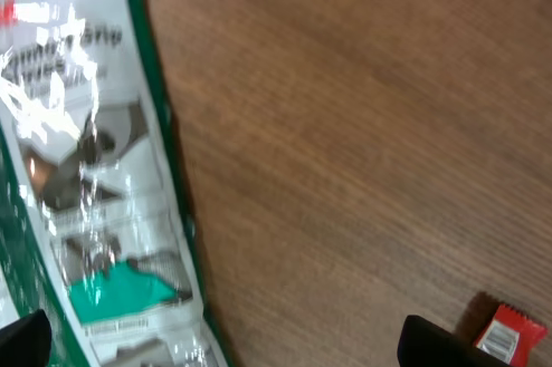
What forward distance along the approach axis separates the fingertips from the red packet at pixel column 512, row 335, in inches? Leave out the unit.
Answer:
1.8
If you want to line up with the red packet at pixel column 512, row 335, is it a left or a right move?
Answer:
right
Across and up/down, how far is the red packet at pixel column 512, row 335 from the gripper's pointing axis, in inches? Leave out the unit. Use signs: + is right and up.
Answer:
(4.9, -1.9)
